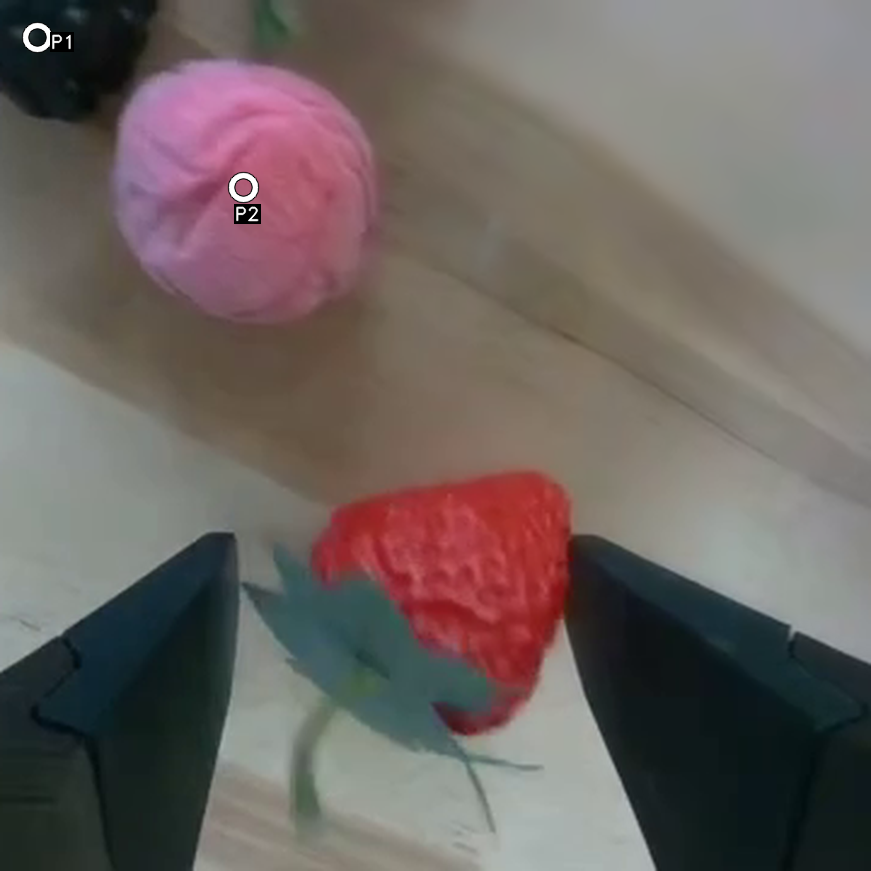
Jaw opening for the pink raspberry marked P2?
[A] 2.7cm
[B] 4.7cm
[A]
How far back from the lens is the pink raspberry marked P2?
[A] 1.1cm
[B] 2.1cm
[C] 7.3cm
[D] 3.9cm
[C]
